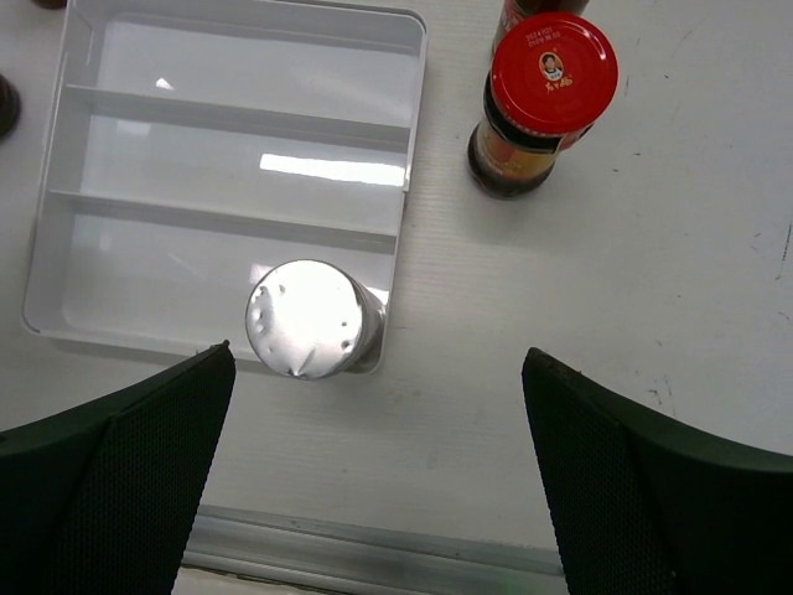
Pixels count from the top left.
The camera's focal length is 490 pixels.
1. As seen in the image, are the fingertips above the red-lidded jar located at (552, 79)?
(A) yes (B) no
(B)
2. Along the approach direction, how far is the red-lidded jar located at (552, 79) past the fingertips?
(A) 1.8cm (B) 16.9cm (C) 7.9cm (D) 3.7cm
(B)
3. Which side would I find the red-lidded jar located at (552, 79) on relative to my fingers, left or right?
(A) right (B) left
(A)
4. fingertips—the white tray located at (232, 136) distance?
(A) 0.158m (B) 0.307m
(B)
